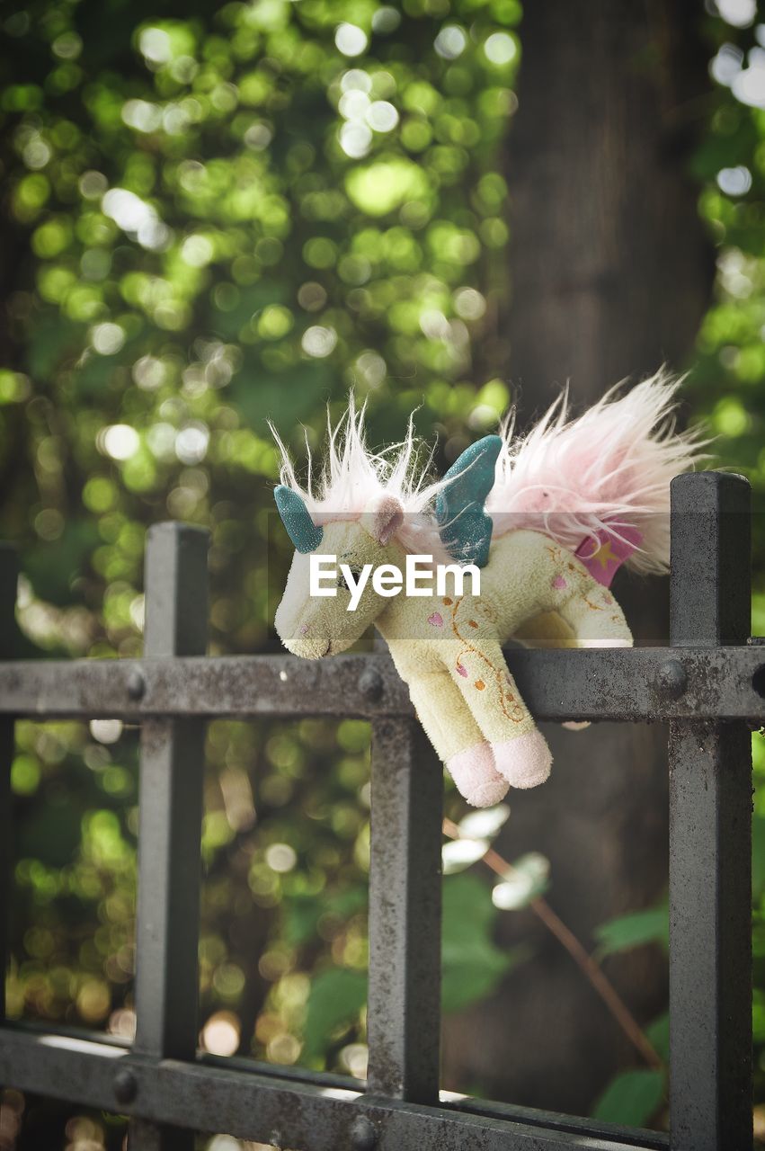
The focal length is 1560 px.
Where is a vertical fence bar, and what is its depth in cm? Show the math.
Position in the image: (405, 916)
Edge pixels: (405, 719), (408, 1100)
Size in the image = sqrt((408 - 405)**2 + (1100 - 719)**2) = 381 px
Real size ~ 17.6 cm
Distance = focal length * real size / size in the image = 1560 * 17.6 / 381 = 72.1 cm
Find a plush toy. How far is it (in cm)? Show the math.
Position in the image: (513, 545)
Edge pixels: (313, 658), (686, 434)
Size in the image = sqrt((686 - 313)**2 + (658 - 434)**2) = 435 px
Real size ~ 17.8 cm
Distance = focal length * real size / size in the image = 1560 * 17.8 / 435 = 63.8 cm
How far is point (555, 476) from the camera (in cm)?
65.3
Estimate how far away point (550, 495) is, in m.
0.653
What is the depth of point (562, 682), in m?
0.664
